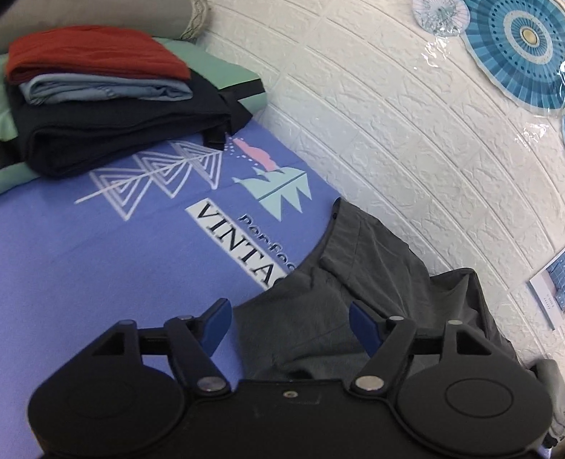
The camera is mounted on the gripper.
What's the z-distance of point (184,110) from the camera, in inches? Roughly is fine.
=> 11 in
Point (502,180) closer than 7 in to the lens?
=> no
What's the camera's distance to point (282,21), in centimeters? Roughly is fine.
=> 43 cm
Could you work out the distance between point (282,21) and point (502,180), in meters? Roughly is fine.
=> 0.53 m
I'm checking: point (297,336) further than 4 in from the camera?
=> yes
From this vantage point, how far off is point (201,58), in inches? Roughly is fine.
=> 16 in
